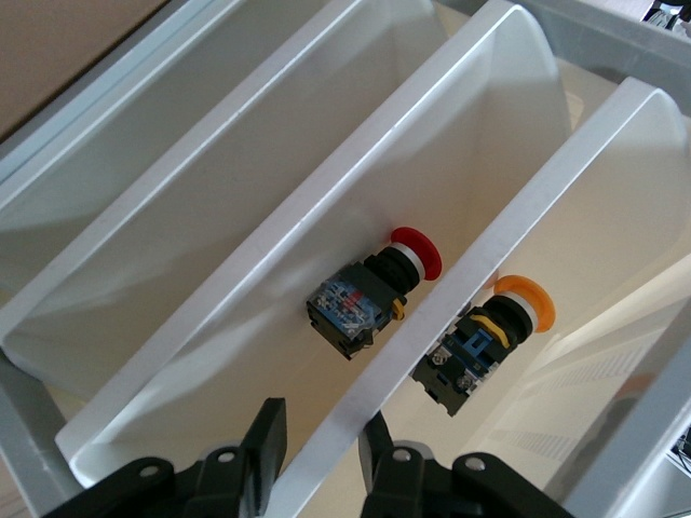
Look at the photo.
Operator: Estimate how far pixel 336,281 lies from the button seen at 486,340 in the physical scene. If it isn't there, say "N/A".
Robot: That's roughly 80 mm.
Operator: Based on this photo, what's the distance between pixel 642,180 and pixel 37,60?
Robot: The distance is about 299 mm.
